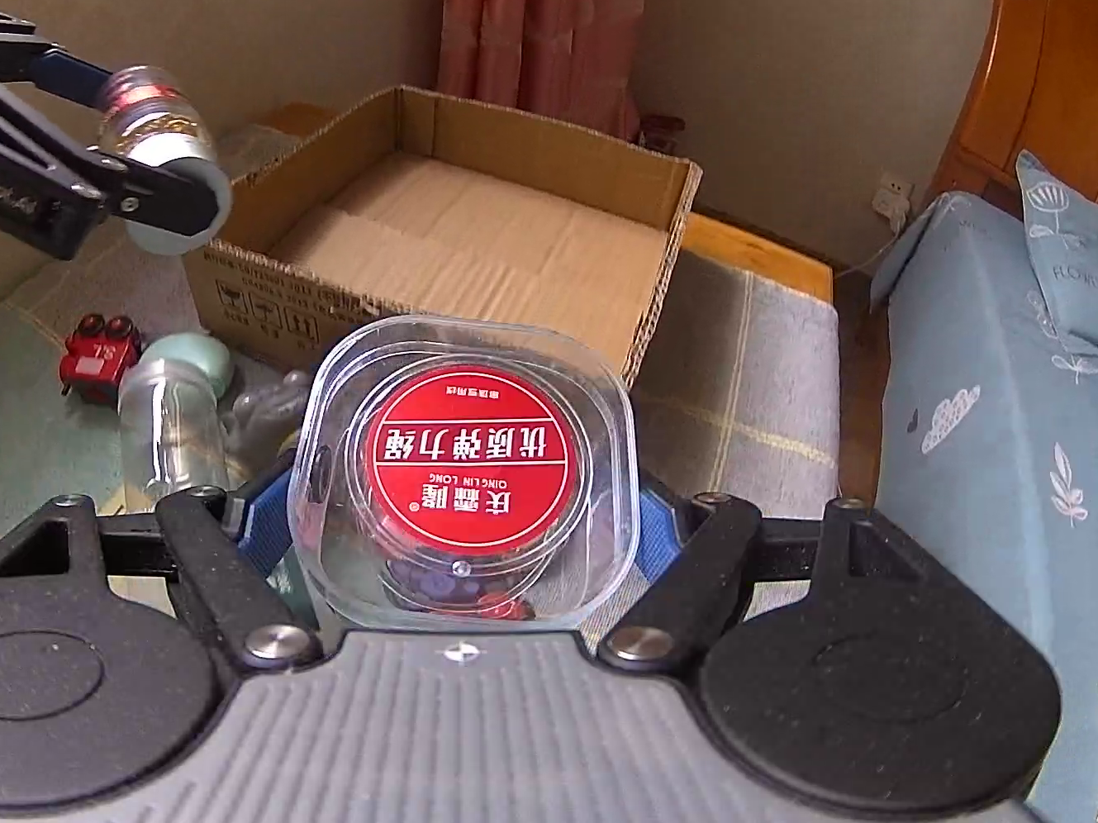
Down or up in the picture: which way must the red round label go to end up at the cardboard box near (429, 203)? Answer: up
to bring the cardboard box near (429, 203) to the red round label, closer to camera or farther from camera? Answer: closer
Is the measured width of the red round label below 4in? (yes/no) Answer: yes
